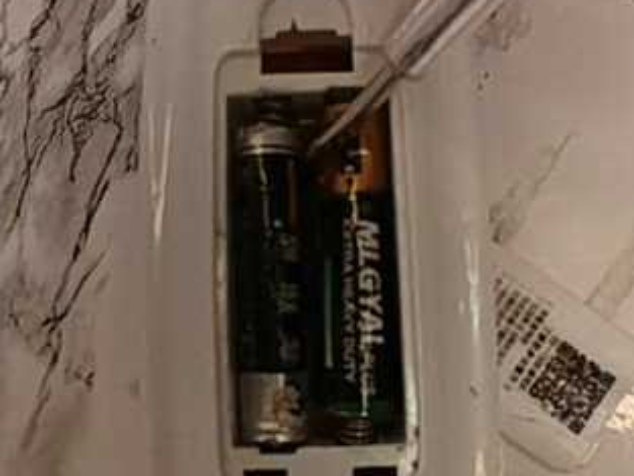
> From the camera's point of view, which is nearer: the spot at pixel (191, 276) or the spot at pixel (17, 327)?
The spot at pixel (191, 276).
> From the camera's point of view, which is nearer: the spot at pixel (187, 325) or the spot at pixel (71, 470)?
The spot at pixel (187, 325).
> From the camera's point of view, which is nearer: the spot at pixel (331, 223) or the spot at pixel (39, 466)?
The spot at pixel (331, 223).
> Based on this photo, what's the distance between the spot at pixel (187, 325) and the spot at pixel (442, 92)? [mm]
46 millimeters.
> If I'm looking through this camera, how far away is the spot at pixel (442, 92)? [mm]
91 millimeters.
> I need the actual distance from the spot at pixel (39, 466) to the spot at pixel (71, 470), not the on-screen one. [mm]
8 millimeters.
